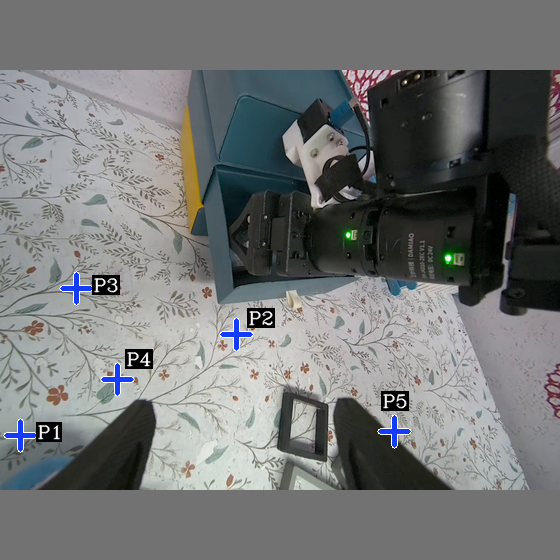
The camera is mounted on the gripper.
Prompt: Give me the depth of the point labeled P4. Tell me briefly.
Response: That's 25.3 centimeters.

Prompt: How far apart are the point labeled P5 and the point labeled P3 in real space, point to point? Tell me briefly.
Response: Best guess: 53.6 centimeters.

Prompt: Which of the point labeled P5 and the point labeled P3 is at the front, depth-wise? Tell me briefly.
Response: The point labeled P3, by the look of it.

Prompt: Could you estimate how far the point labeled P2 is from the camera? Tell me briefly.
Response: Somewhere near 34.9 centimeters.

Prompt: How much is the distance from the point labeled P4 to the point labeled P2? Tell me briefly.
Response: It comes to 16.0 centimeters.

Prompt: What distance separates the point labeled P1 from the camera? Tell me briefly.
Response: Around 19.6 centimeters.

